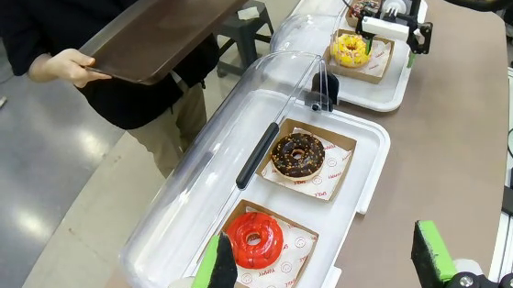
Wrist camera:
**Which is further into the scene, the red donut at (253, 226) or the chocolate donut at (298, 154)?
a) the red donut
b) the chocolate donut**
b

